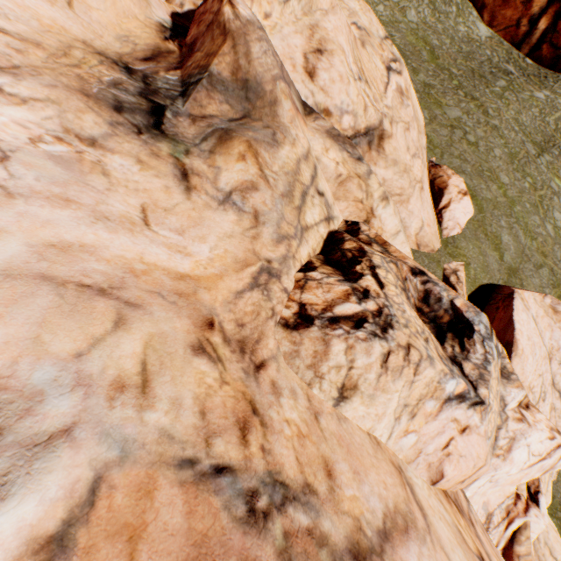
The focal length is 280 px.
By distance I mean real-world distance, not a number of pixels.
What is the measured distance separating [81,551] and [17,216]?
3.02 metres

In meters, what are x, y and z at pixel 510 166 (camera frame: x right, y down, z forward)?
(13.61, -6.77, 16.59)

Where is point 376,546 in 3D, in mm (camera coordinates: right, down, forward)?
(932, 2582, 2723)

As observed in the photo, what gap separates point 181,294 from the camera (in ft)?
12.5

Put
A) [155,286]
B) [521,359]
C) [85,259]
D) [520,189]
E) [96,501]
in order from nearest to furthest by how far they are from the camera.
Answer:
[96,501], [85,259], [155,286], [521,359], [520,189]

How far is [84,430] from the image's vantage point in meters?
2.11

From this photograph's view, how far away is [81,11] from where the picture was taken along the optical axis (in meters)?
6.00

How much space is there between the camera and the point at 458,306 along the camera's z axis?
20.5 feet

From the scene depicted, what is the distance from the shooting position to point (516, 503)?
8383 millimetres

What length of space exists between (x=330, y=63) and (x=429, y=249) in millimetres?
7565

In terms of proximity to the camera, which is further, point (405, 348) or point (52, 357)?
point (405, 348)

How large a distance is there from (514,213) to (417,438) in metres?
15.8

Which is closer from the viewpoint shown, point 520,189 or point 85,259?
point 85,259

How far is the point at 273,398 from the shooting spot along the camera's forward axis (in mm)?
3512

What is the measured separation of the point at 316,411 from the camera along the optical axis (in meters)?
3.84

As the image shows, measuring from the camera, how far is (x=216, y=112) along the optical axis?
6188mm

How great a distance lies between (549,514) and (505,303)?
7873 mm

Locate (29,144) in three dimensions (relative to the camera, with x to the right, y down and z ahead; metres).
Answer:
(-3.29, -1.79, 3.68)

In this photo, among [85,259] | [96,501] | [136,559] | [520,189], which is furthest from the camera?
[520,189]

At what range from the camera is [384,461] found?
3.89 meters

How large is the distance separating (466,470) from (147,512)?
17.4ft

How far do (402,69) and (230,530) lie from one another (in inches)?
630

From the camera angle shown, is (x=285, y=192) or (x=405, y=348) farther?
(x=285, y=192)
